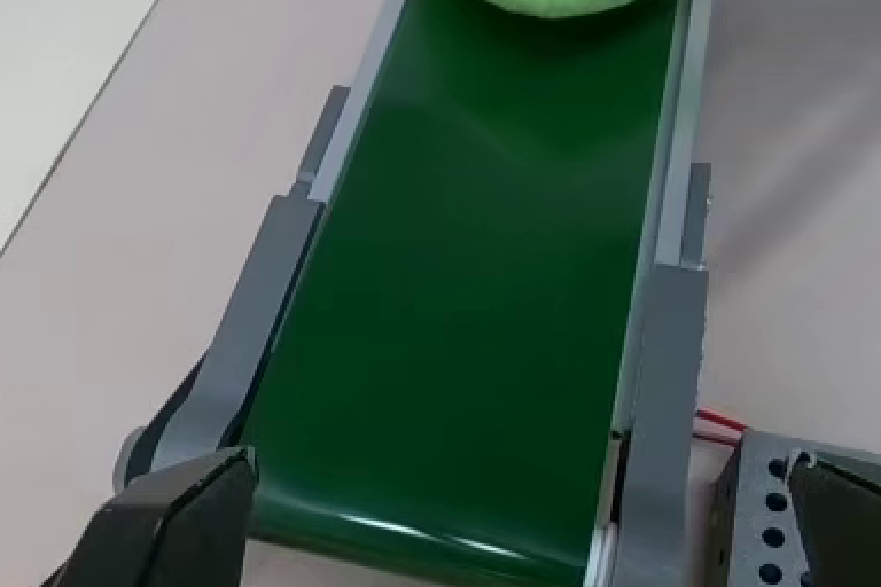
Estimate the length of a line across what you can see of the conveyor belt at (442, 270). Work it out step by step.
True span ≈ 7.7 cm
Edge pixels: (313, 250), (630, 301)
Span in the image = √((630 − 313)² + (301 − 250)²) = 321 px
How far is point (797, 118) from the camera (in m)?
0.325
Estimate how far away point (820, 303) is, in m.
0.285
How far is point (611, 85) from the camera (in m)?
0.245
